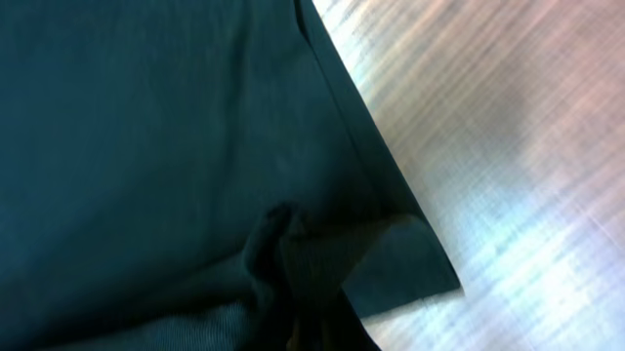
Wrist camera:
How far away does pixel (195,98) sit from the point where this was shot? In millimetres, please. Just the number. -> 169
distance camera pixel (58,249)
In millimetres, please. Just the number. -> 201
How much further from the lens than pixel (323,51) is pixel (134,227)? In millimetres, please. Just the number. -> 37
Is pixel (453,64) at a shallower depth than pixel (316,179)? -> yes
I'd like to know the distance between pixel (453,64) and pixel (408,315). In millimetres, please. Just the number. -> 138
